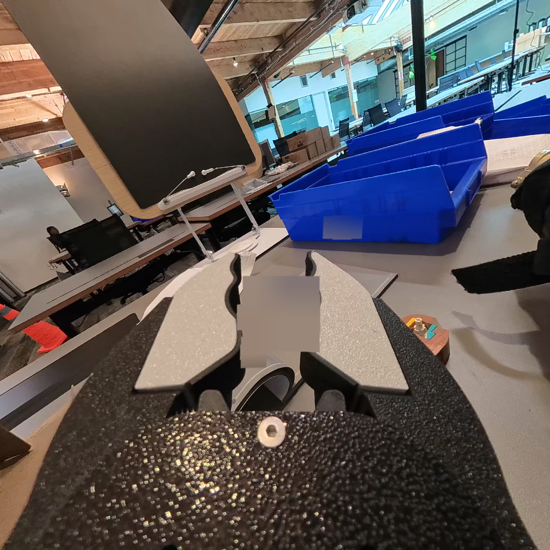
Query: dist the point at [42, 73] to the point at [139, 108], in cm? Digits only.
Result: 536.8
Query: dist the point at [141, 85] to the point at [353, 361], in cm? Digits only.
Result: 63.4
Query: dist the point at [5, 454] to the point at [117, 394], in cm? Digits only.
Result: 31.9
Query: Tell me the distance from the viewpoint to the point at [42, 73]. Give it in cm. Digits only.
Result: 358.6
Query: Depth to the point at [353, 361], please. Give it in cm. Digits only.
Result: 6.8
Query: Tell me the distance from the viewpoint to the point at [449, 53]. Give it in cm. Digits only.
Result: 476.1
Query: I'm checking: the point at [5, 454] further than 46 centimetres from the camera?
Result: no
